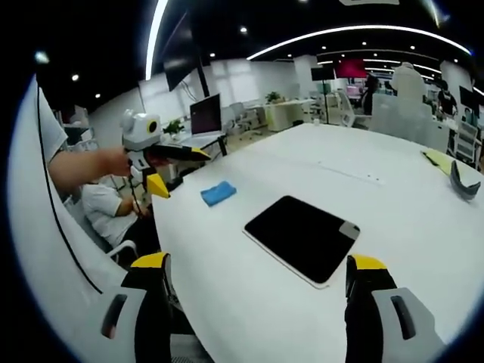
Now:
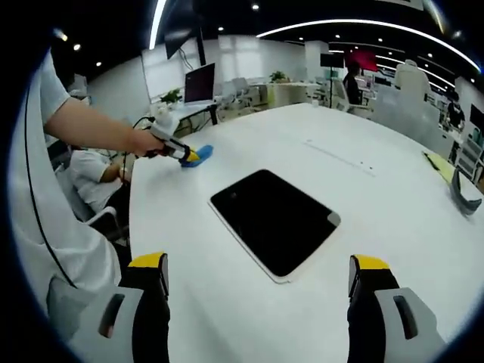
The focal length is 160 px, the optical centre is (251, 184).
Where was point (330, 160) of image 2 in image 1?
[341, 178]
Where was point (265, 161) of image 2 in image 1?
[284, 187]
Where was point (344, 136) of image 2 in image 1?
[349, 152]
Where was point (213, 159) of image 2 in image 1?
[235, 192]
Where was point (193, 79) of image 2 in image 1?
[198, 110]
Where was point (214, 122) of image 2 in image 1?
[224, 153]
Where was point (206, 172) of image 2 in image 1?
[232, 203]
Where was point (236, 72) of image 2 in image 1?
[232, 97]
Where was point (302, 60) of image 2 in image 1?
[294, 76]
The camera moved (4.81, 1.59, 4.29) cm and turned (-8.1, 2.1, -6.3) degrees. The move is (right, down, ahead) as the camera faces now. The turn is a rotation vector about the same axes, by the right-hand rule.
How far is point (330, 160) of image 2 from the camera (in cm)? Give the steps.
In image 1: (341, 178)
Lens distortion: too large to triangulate
Estimated depth ≈ 40.0 cm
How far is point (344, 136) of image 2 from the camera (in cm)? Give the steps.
In image 1: (349, 152)
Lens distortion: too large to triangulate
Estimated depth ≈ 52.3 cm
